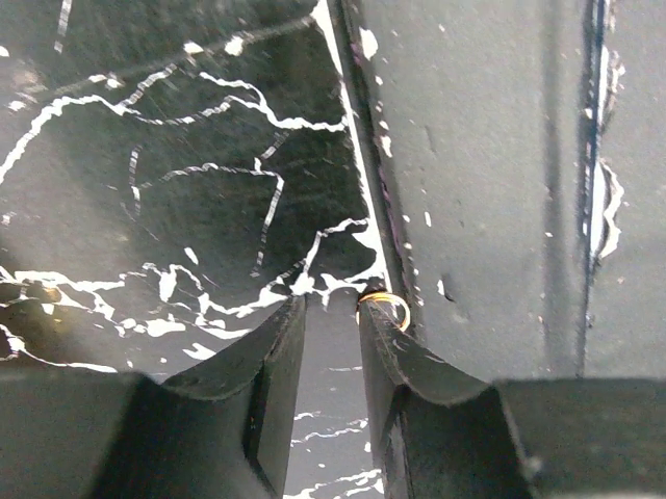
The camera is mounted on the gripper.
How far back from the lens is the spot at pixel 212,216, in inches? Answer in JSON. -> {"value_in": 5.3}
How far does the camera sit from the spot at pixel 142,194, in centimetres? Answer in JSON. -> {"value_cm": 13.0}
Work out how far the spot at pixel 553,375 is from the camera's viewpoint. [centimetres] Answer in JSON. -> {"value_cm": 16.6}
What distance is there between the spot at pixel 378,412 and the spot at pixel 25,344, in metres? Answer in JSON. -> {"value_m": 0.151}
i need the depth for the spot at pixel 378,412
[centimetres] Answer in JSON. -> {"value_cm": 8.8}
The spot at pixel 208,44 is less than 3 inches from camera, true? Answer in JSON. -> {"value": false}
